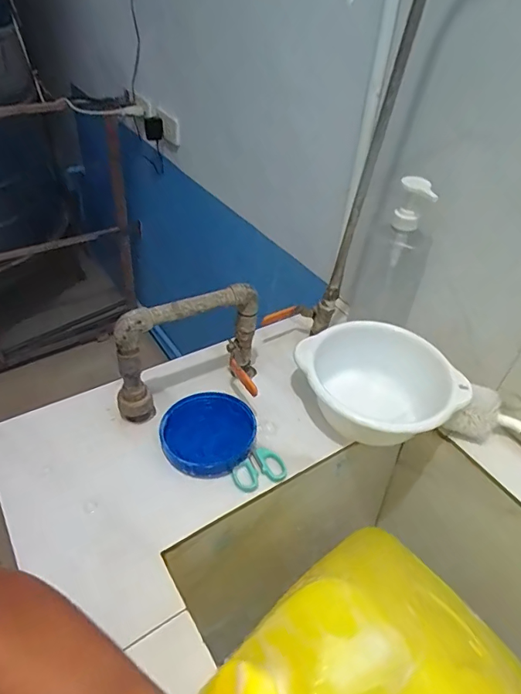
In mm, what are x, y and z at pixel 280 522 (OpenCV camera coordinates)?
(27, 239, 628)

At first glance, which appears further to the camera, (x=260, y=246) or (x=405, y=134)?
(x=260, y=246)

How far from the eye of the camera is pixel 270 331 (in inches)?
31.75

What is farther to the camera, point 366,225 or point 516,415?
point 366,225

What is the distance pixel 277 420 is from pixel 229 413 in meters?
0.083

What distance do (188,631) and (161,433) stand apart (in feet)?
0.732

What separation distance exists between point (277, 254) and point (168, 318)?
0.505 m

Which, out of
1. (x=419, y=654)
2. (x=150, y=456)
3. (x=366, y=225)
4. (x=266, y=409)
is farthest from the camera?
(x=366, y=225)

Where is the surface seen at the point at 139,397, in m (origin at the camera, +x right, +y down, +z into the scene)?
(-0.159, 0.066, 0.606)

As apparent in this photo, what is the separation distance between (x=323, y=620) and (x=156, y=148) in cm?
137.8

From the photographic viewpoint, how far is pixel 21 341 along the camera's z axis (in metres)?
1.780

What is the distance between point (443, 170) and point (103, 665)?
680mm

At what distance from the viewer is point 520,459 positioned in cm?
62.7

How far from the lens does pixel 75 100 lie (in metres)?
1.457

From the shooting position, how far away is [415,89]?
0.630m

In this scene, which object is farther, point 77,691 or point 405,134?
point 405,134

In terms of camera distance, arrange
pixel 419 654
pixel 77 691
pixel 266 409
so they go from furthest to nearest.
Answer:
1. pixel 266 409
2. pixel 419 654
3. pixel 77 691

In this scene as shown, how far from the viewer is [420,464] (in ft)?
2.305

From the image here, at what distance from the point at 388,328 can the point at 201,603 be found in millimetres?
463

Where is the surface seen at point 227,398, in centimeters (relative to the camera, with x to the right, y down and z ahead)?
(-4.5, 7.1, 63.8)

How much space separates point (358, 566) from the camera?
0.407 metres

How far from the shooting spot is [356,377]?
713mm

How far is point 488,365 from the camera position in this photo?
2.158 feet
